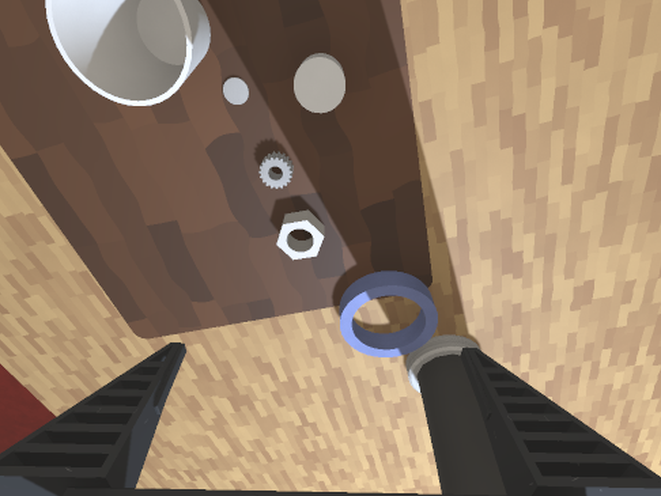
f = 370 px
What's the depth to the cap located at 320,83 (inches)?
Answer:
10.1 inches
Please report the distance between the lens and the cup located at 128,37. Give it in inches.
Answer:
9.9 inches
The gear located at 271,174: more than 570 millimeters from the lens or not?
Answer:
no
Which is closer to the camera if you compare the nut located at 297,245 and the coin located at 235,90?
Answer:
the coin
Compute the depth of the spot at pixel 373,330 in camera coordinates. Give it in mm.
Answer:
423 millimeters
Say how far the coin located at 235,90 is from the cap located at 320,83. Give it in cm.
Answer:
7.2 centimeters
